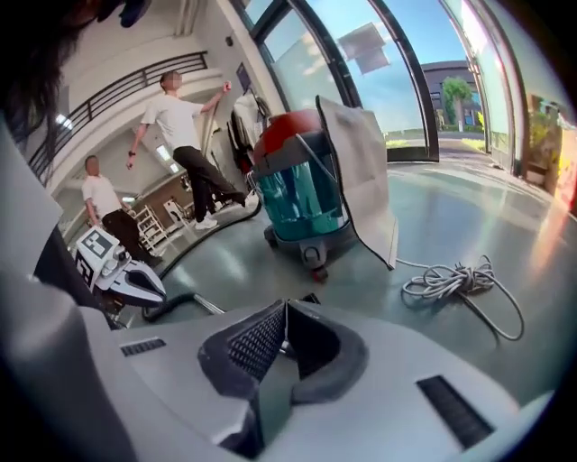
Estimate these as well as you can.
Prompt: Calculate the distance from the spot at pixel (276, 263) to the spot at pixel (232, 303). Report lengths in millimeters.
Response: 217

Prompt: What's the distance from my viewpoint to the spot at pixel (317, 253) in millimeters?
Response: 362

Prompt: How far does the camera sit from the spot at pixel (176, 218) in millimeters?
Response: 5059

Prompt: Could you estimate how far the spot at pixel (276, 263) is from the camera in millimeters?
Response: 523

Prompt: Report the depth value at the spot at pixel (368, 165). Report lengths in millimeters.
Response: 281

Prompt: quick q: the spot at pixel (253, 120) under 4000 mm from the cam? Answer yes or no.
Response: yes

